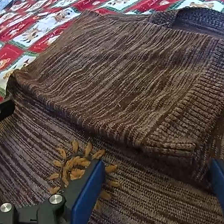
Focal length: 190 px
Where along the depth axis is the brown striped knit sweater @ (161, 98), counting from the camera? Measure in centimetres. The depth is 13.9 cm.
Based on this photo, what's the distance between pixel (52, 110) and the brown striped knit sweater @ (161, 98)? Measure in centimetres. I'd say 10.0 cm.
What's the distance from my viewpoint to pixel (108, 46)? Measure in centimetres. I'd estimate 20.8 cm.
